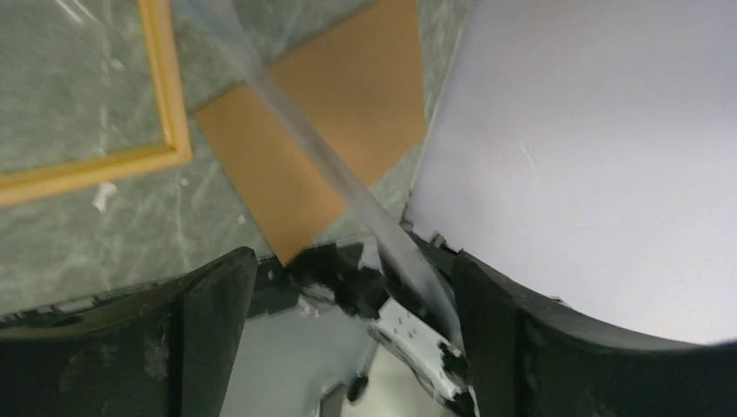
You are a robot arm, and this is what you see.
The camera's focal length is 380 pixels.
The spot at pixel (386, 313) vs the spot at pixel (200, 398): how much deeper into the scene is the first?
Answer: approx. 524 mm
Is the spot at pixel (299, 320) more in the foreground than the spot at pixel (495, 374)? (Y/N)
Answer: N
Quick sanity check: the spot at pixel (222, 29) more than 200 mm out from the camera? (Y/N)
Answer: Y
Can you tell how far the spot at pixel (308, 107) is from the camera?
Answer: approx. 540 mm
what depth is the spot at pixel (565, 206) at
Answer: approx. 703 mm
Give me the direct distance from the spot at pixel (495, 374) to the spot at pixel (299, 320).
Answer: approx. 685 mm
